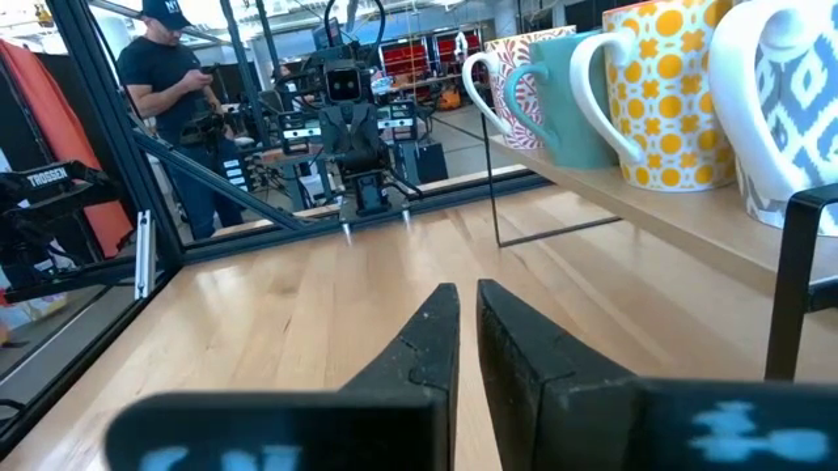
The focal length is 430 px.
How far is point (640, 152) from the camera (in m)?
0.250
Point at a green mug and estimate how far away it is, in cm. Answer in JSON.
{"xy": [580, 149], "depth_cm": 31.8}
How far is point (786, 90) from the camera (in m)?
0.154
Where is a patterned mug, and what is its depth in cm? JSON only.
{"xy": [504, 56], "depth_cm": 38.9}
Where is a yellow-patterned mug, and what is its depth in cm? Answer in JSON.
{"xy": [664, 135], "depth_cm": 23.5}
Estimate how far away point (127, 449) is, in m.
0.036
